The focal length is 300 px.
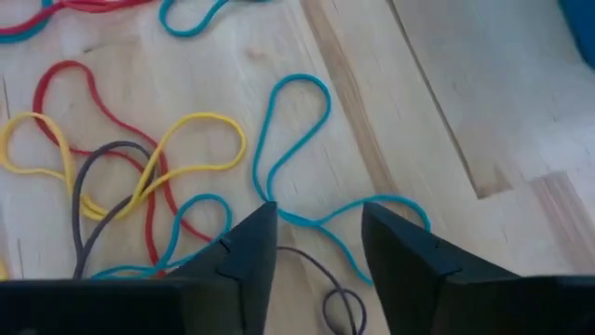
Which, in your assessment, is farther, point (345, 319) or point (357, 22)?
point (357, 22)

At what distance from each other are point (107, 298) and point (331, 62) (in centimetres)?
14.5

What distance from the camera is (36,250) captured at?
14.5 centimetres

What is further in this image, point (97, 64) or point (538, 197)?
point (97, 64)

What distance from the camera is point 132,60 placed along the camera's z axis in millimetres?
160

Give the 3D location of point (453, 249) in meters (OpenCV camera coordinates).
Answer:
(0.037, 0.019, 0.071)

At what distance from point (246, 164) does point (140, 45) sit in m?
0.089

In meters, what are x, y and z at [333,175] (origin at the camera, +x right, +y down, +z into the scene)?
(0.017, 0.004, 0.146)

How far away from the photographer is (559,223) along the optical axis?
0.138 m

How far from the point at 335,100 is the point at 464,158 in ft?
0.222

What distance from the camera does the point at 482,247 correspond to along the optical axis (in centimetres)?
13.7

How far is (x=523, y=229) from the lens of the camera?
0.138 metres

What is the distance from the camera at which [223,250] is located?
0.069 m

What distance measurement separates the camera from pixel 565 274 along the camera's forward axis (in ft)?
0.440

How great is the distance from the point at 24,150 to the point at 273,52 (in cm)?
13.7

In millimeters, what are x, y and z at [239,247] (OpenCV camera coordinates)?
(-13, 19, 71)

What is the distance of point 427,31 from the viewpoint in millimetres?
157

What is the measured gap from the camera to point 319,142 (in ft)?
0.488

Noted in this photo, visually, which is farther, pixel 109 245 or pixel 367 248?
pixel 109 245

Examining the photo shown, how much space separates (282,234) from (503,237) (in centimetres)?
10.1

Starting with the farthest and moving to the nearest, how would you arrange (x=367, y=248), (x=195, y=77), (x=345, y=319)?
(x=195, y=77) → (x=345, y=319) → (x=367, y=248)

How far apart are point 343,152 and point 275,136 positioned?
0.112 feet

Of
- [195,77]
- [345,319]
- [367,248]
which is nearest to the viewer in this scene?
[367,248]
